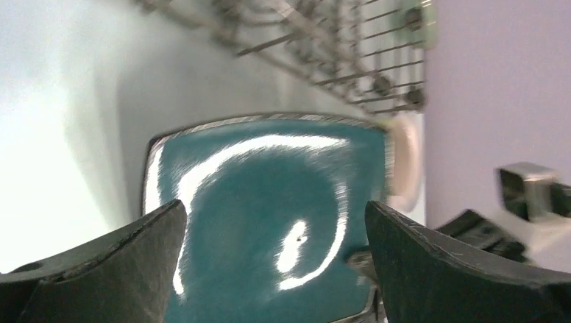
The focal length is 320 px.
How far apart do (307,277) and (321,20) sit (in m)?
0.31

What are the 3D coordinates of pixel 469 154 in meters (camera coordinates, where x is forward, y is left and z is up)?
(0.780, -0.449, 0.018)

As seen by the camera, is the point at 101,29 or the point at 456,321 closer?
the point at 456,321

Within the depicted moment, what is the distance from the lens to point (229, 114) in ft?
0.93

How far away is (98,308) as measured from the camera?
0.248 feet

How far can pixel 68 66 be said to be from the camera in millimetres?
183

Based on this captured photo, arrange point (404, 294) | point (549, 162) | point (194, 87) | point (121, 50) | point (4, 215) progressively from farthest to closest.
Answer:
point (549, 162) > point (194, 87) > point (121, 50) > point (4, 215) > point (404, 294)

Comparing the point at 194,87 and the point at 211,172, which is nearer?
the point at 211,172

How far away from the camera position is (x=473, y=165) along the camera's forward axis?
2.541 ft

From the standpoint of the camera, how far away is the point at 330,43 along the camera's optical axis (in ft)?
1.39

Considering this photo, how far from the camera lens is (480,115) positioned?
763 mm

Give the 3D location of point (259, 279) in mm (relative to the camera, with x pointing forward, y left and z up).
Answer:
(231, 19, -87)

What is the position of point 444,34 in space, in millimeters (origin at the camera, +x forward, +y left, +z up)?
(809, -400, 321)

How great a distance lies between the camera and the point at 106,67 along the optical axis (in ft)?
0.66

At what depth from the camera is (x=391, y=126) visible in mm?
355

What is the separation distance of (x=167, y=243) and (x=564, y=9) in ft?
2.95

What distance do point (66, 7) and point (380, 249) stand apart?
0.710 ft

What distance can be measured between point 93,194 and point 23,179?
1.43 inches

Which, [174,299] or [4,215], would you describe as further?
[174,299]

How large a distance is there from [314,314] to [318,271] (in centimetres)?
4.0

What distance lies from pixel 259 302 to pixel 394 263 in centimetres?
15.5

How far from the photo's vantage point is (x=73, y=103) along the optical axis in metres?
0.18

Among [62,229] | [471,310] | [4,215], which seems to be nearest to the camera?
[471,310]
